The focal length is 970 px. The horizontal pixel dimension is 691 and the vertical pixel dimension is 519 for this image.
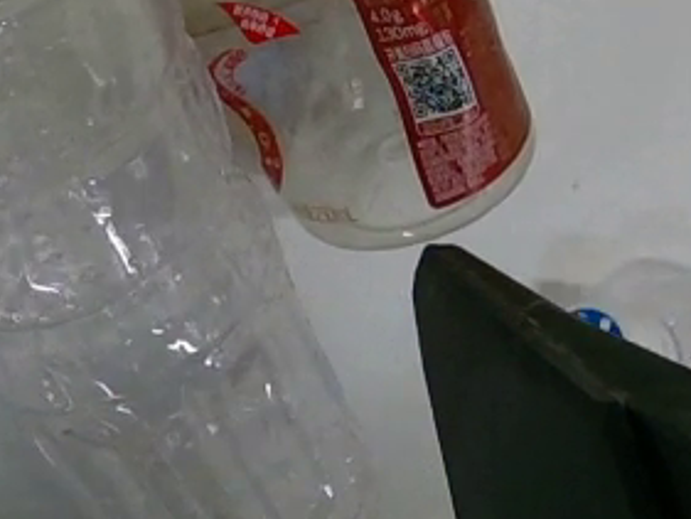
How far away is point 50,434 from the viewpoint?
0.707 feet

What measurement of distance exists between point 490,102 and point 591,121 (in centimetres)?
12.7

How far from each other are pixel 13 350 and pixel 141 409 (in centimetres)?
3.8

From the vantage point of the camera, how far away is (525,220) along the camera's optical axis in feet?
1.000

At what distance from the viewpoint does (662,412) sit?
0.290 feet

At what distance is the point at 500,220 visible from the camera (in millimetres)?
297

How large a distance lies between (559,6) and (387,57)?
0.116m

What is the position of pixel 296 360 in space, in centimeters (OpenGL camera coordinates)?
(-1.4, -2.6, -26.0)

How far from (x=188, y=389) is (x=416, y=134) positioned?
0.085m

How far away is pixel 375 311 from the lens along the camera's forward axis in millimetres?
275

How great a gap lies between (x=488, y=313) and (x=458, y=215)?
8.5 centimetres

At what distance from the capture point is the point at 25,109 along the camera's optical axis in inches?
6.77

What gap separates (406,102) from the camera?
0.627 ft

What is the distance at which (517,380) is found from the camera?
0.110 m

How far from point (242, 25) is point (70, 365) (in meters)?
0.081

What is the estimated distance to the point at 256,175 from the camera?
0.749ft

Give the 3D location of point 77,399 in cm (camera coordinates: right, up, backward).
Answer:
(-5.9, -3.1, -21.2)

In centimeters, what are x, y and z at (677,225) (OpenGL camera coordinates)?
(11.4, 1.3, -36.0)
